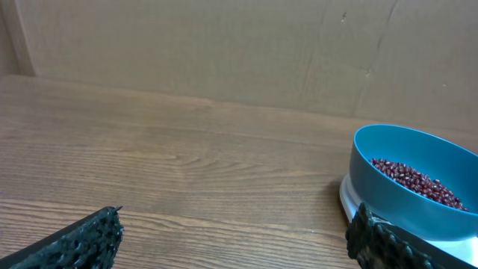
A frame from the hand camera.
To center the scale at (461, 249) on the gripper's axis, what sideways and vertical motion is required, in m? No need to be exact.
Translate 0.26 m right and 0.17 m down.
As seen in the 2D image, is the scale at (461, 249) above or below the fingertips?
The scale at (461, 249) appears below the fingertips in the 2D image.
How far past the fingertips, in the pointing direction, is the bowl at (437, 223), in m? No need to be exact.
About 0.10 m, forward only.
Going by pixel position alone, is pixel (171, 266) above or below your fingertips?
Pixel (171, 266) appears below the fingertips in the image.
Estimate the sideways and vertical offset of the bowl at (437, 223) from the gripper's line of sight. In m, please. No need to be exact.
Roughly 0.19 m right and 0.10 m down.
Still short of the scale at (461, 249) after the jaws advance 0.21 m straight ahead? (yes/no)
no
